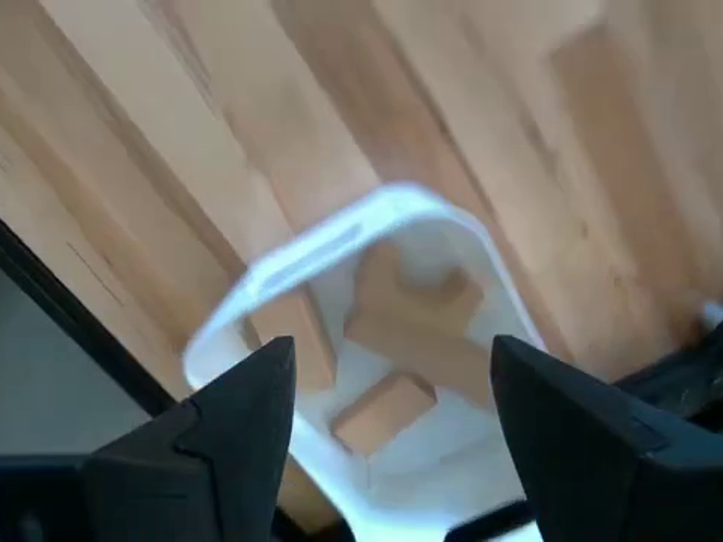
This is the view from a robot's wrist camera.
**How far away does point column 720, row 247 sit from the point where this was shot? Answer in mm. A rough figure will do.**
284

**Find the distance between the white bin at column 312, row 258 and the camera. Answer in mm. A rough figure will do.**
254

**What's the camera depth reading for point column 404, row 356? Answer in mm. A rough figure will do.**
284

